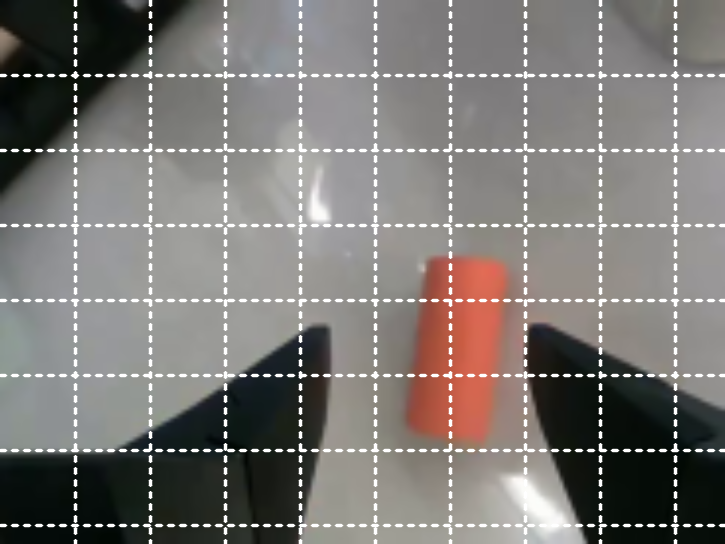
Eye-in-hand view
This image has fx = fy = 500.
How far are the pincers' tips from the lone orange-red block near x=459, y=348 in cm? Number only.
6.3
